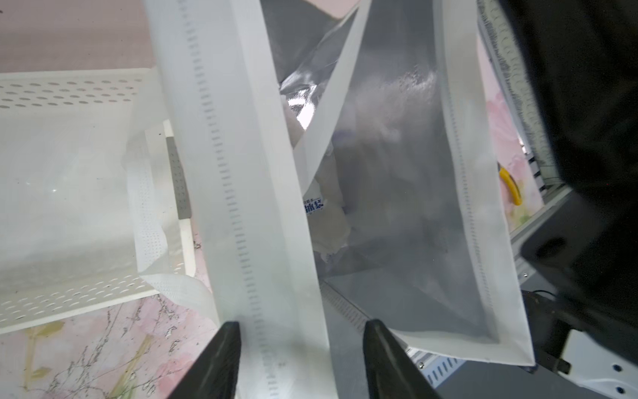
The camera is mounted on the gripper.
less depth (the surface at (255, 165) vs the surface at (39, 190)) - The surface at (255, 165)
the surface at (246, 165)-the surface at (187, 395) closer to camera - The surface at (187, 395)
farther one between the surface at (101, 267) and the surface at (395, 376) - The surface at (101, 267)
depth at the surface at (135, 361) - 31.7 cm
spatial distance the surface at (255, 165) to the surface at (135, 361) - 38.1 cm
